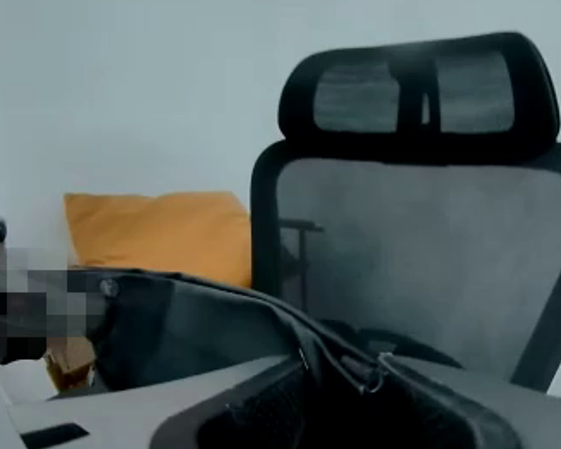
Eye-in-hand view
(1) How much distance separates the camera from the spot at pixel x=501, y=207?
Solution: 24.4cm
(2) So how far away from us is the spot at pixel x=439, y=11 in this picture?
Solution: 57.5cm
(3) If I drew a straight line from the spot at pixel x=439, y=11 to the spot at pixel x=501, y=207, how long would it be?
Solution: 76.0cm
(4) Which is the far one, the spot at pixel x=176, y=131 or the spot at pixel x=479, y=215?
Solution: the spot at pixel x=176, y=131
